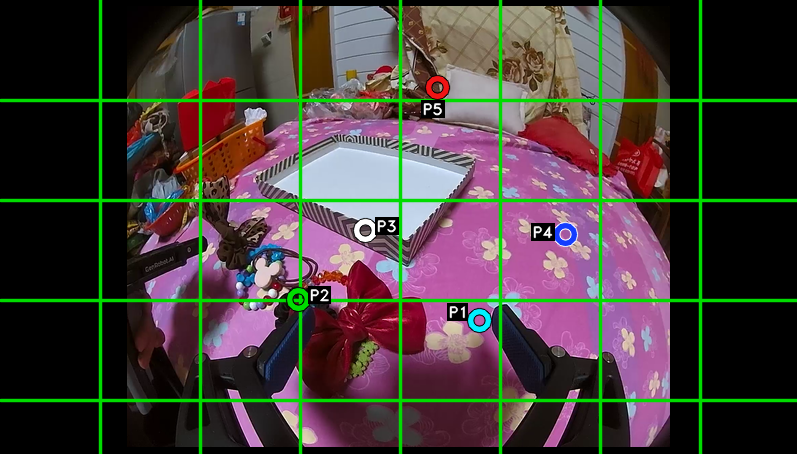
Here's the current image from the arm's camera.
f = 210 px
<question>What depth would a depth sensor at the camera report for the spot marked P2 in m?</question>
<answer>0.154</answer>
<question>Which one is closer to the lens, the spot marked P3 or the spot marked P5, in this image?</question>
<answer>spot marked P3</answer>
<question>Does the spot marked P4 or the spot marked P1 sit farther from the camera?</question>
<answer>spot marked P4</answer>
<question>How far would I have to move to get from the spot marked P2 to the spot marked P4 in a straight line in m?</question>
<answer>0.348</answer>
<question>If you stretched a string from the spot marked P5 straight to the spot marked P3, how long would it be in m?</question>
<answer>0.976</answer>
